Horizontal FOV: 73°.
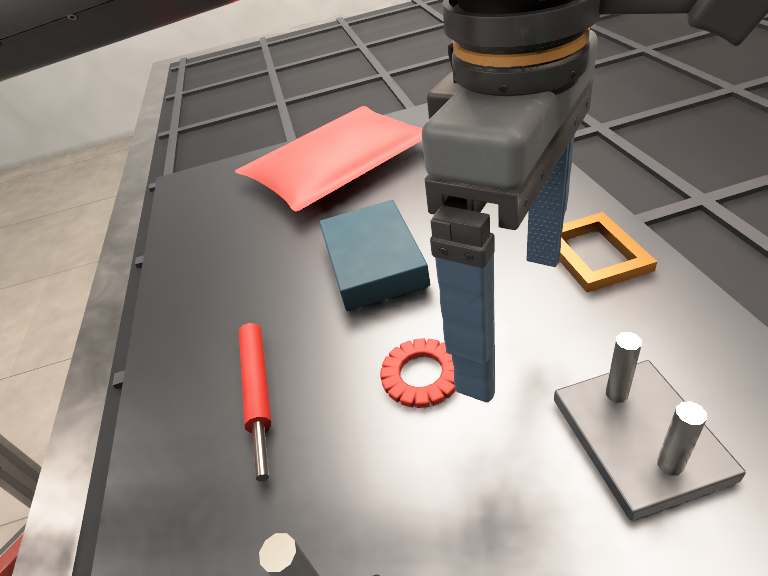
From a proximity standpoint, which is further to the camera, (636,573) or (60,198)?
(60,198)

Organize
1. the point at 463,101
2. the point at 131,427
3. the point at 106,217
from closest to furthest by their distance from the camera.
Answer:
the point at 463,101 → the point at 131,427 → the point at 106,217

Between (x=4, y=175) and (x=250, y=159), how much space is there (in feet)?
10.722

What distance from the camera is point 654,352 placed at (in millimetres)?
421

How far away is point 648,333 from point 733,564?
0.182 metres

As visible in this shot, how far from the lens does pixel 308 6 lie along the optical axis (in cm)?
313.0

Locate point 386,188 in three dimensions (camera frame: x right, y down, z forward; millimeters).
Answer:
(3, -131, 675)

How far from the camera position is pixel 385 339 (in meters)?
0.480

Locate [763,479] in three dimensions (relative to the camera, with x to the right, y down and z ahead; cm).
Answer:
(24.7, 12.5, 33.5)

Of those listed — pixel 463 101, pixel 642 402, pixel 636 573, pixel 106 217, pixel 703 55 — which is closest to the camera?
pixel 463 101

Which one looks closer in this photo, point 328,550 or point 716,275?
point 328,550

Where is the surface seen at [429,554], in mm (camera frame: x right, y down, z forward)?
(30, 174, 336)

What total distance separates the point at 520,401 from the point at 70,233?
271.1 cm

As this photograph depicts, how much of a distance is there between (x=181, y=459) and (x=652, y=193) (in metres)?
0.588

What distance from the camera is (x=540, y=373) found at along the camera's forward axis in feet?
1.392

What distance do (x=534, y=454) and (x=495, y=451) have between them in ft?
0.091

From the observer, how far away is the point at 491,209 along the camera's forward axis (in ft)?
1.976

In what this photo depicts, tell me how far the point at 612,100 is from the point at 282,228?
1.839ft

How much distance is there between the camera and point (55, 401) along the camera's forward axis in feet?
5.622

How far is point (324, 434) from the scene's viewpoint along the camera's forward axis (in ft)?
1.365

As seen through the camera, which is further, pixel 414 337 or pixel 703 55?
pixel 703 55

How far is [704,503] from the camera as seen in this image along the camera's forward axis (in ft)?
1.085

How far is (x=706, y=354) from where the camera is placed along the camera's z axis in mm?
411
